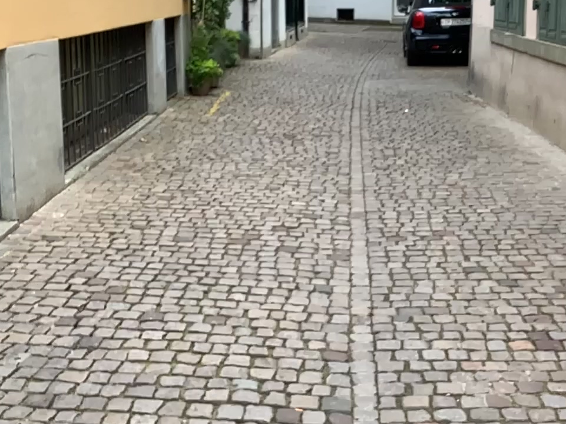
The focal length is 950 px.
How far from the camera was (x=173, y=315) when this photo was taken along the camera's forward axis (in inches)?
163

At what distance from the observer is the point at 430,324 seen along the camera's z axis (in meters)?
4.07

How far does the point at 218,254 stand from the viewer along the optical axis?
503 cm

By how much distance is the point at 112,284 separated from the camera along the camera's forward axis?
14.8 feet

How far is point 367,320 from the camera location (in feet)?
13.6

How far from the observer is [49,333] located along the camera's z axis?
154 inches

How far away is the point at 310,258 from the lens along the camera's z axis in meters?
4.98

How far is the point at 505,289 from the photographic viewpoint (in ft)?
14.7
